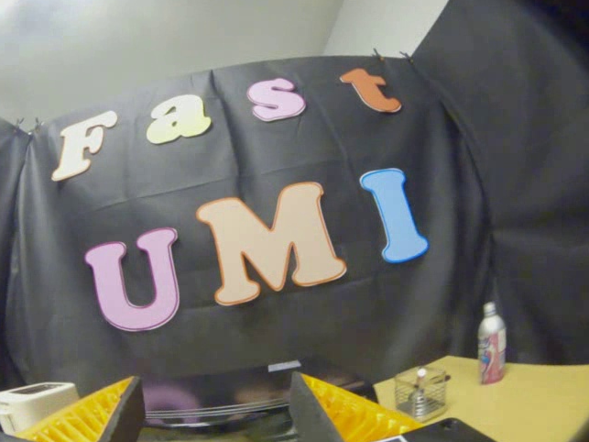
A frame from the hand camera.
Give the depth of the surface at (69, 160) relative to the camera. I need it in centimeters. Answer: 87.8 cm
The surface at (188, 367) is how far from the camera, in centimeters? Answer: 68.0 cm
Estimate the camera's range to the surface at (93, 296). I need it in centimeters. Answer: 71.1 cm
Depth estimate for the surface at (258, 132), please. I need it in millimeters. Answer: 974 mm
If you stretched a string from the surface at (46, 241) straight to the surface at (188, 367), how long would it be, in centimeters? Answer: 67.7 cm
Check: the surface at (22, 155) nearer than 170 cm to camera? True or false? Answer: true
